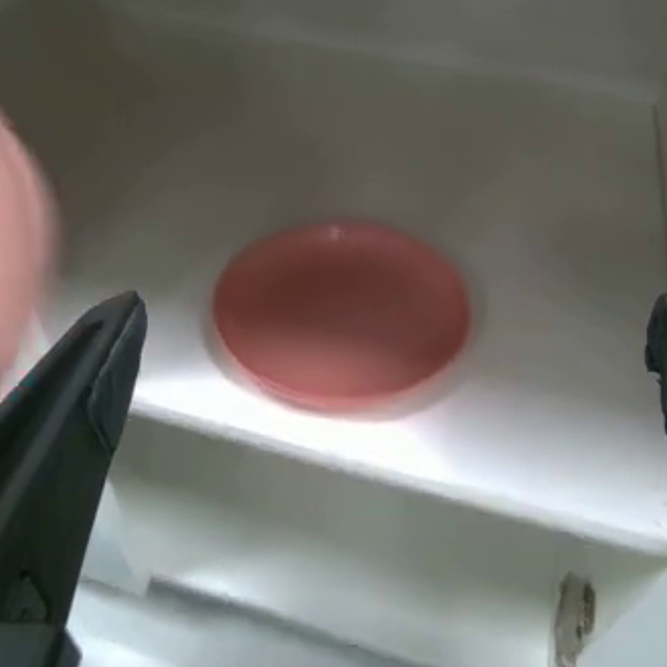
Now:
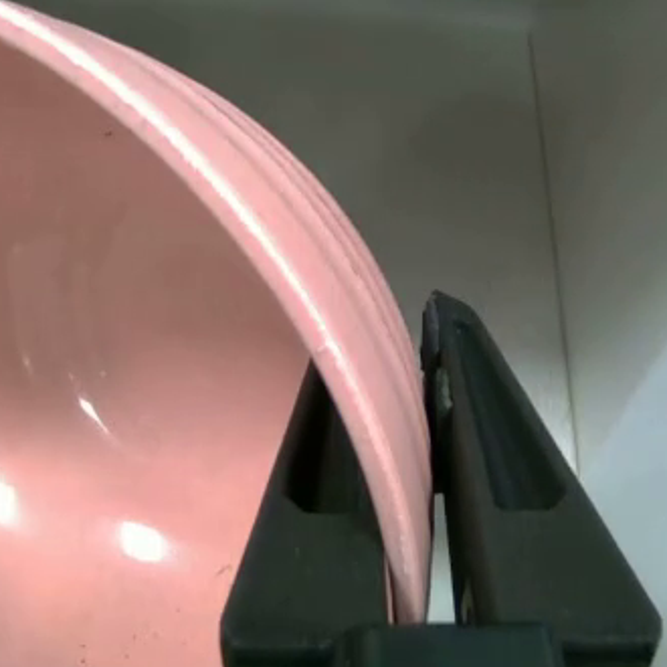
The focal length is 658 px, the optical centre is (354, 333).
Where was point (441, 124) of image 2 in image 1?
[566, 184]
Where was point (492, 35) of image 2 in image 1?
[618, 103]
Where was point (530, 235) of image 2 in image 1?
[650, 301]
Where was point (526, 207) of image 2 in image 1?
[647, 273]
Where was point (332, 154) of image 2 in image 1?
[460, 202]
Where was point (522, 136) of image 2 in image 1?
[645, 204]
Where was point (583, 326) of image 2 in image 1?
out of view
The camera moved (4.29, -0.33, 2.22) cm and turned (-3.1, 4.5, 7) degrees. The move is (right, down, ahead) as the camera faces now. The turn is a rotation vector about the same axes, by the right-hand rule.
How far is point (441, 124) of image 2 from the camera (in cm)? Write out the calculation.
Same point in image 1: (566, 184)
Lens distortion: small
With the camera's turn undone = (566, 184) rotated by (3.1, -4.5, -7) degrees = (491, 128)
Disparity in x = 491 - 441 = 50 px
Pixels from centre = 491 - 354 = 137 px
Depth = (focal length * move right - pixels from centre * move ahead) / disparity = (658 * 4.29 - 137 * 2.22) / 50 = (2822.82 - 304.14) / 50 = 2518.68 / 50 = 50.4 cm
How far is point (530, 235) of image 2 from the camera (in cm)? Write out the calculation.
Same point in image 1: (650, 301)
Lens distortion: small
With the camera's turn undone = (650, 301) rotated by (3.1, -4.5, -7) degrees = (583, 235)
Disparity in x = 583 - 530 = 53 px
Pixels from centre = 583 - 354 = 229 px
Depth = (focal length * move right - pixels from centre * move ahead) / disparity = (658 * 4.29 - 229 * 2.22) / 53 = (2822.82 - 508.38) / 53 = 2314.44 / 53 = 43.7 cm
